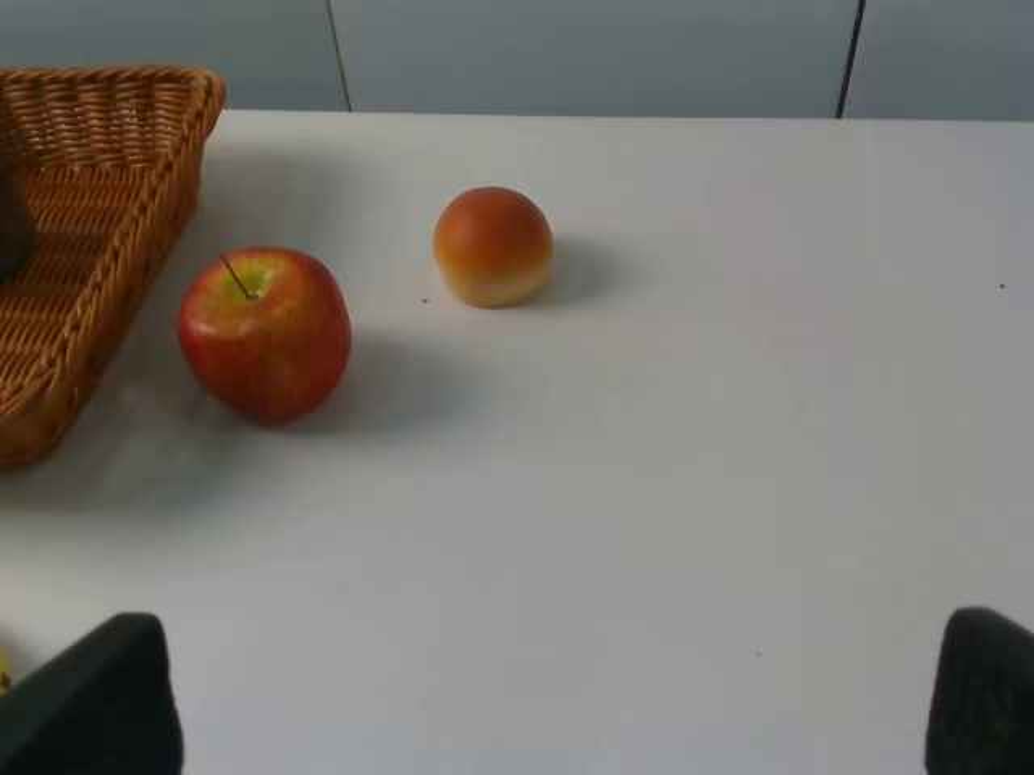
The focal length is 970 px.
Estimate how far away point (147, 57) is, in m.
0.838
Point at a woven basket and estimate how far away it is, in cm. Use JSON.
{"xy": [99, 226], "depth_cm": 58.7}
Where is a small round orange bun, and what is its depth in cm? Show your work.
Position in the image: (495, 246)
Endpoints: (433, 247), (553, 247)
Size in pixels = 553 - 433 = 120 px
True size ~ 6.6 cm
Depth = focal length * true size / size in pixels = 970 * 6.6 / 120 = 53.4 cm
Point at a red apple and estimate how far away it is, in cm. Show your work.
Position in the image: (267, 333)
Endpoints: (206, 269), (330, 392)
Size in pixels = sqrt((330 - 206)**2 + (392 - 269)**2) = 175 px
True size ~ 8.3 cm
Depth = focal length * true size / size in pixels = 970 * 8.3 / 175 = 46.0 cm
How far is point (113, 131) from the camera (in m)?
0.615
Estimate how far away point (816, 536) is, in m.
0.430
